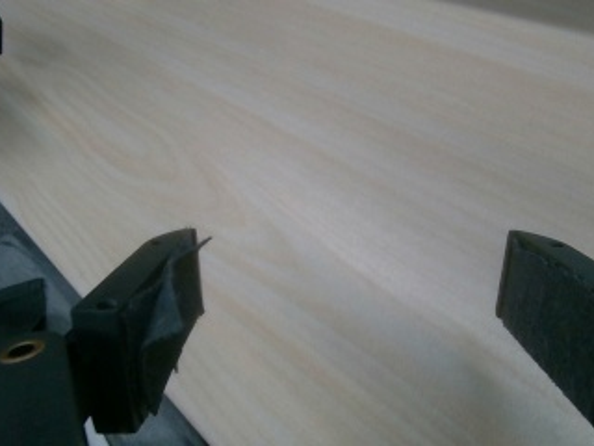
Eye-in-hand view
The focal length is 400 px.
Prompt: If I'm looking through this camera, how far away is pixel (10, 45)?
1. 28.6 cm
2. 14.1 cm
Response: 1. 28.6 cm

Prompt: What's the camera's distance to pixel (539, 62)?
1. 4.2 cm
2. 8.6 cm
3. 17.3 cm
4. 2.1 cm
Response: 3. 17.3 cm

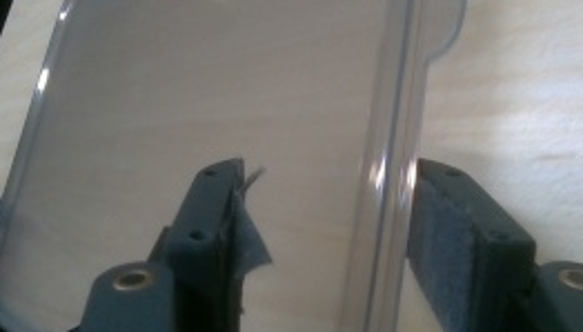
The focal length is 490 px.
Prompt: If I'm looking through this camera, how far away is pixel (466, 288)?
1. 7.5 cm
2. 4.4 cm
3. 12.6 cm
4. 21.4 cm
Response: 1. 7.5 cm

Prompt: What's the camera's distance to pixel (572, 38)?
1. 10.9 cm
2. 4.4 cm
3. 6.9 cm
Response: 1. 10.9 cm

